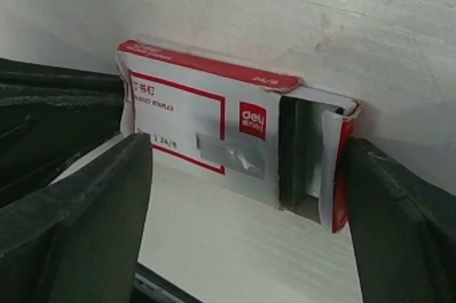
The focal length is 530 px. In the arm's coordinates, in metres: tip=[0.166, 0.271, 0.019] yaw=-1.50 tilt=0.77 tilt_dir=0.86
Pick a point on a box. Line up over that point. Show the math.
Box: at (244, 128)
Where the gripper would land: (258, 139)
Offset right in the image ≈ -0.006 m
Offset up in the image ≈ 0.002 m
Image right, in the arm's axes = (cos(yaw), sin(yaw)) = (cos(-1.50), sin(-1.50)) = (0.071, -0.997)
Image up, in the arm's axes = (-sin(yaw), cos(yaw)) = (0.997, 0.071)
Move = offset right × image right + offset up × image up = -0.006 × (0.071, -0.997) + 0.002 × (0.997, 0.071) = (0.002, 0.006) m
Target = tip + move = (0.166, 0.271) + (0.002, 0.006) = (0.168, 0.277) m
Length of the move = √(0.002² + 0.006²) = 0.006 m
Lined up before the move (within 0.02 m)? 0.006 < 0.02, so yes
